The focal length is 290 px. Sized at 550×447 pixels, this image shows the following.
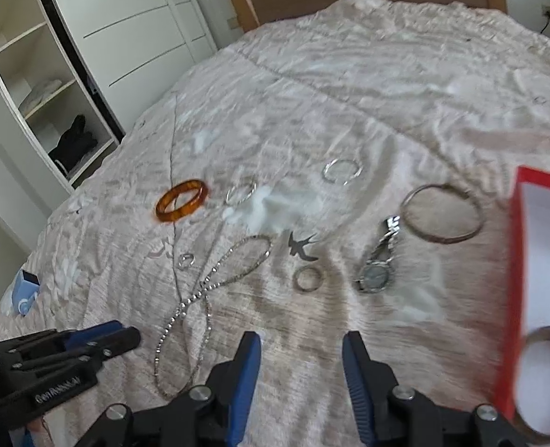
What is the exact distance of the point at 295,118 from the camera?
40.4 centimetres

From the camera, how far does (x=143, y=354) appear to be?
0.723 ft

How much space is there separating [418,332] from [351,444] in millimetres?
79

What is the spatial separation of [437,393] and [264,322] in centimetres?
12.5

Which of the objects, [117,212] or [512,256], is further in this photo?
[117,212]

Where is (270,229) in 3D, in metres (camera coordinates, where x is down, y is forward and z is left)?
(0.005, 0.255, 0.004)

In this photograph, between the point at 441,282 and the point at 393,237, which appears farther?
the point at 393,237

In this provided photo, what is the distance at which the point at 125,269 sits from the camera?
295mm

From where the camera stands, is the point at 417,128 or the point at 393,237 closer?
the point at 393,237

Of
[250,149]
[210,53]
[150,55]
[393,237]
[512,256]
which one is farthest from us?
[210,53]

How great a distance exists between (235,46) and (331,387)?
139.9 cm

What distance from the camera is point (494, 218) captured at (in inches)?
7.24

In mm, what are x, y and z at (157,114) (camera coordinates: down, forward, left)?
(-367, 848, 389)

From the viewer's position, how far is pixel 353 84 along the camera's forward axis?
0.45 m

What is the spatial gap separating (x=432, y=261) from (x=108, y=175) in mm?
719

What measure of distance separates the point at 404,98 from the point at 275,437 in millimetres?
430

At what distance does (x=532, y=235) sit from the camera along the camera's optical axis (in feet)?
0.52

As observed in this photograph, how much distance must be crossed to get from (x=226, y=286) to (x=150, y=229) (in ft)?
0.52

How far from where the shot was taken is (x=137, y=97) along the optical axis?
1196mm

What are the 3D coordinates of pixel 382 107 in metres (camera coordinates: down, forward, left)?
(-0.167, 0.358, -0.144)

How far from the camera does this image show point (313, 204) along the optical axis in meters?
0.26

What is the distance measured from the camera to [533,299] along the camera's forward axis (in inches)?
5.08

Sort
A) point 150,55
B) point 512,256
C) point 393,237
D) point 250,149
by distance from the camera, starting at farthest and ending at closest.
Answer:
point 150,55 > point 250,149 > point 393,237 > point 512,256
